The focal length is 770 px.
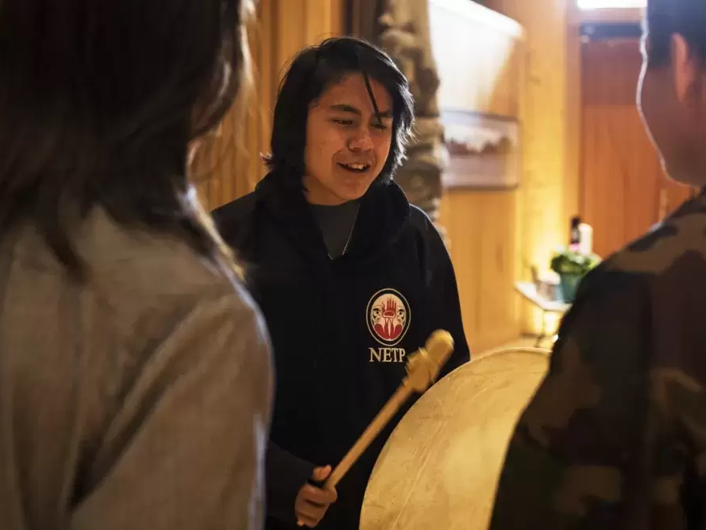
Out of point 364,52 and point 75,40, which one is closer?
point 75,40

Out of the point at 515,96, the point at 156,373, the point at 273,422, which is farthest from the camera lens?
the point at 515,96

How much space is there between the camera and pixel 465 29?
9.56 feet

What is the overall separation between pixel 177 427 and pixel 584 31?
4.11 metres

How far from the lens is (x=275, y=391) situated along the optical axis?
117 centimetres

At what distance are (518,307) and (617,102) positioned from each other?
1.49 meters

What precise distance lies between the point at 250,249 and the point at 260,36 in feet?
3.14

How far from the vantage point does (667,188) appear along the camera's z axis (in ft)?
14.2

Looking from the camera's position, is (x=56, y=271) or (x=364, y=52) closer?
(x=56, y=271)

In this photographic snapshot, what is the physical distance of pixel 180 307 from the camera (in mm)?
501

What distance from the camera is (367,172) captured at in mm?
1249

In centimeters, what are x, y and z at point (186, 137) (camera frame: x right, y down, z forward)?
(-12, -9, 57)

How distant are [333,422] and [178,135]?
701 millimetres

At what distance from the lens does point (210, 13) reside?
552mm

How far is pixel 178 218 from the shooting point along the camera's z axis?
537 mm

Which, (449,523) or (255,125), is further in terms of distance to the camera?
(255,125)

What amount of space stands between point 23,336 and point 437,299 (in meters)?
0.85

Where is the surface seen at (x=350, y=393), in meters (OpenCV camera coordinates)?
(0.00, 0.20, 1.18)

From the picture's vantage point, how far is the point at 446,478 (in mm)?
909

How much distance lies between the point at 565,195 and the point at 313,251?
3.03 meters

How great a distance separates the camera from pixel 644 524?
52 cm

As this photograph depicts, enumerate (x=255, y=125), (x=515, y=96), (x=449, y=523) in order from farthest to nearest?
(x=515, y=96)
(x=255, y=125)
(x=449, y=523)

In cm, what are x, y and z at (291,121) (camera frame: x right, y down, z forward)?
(-10, -24, 129)
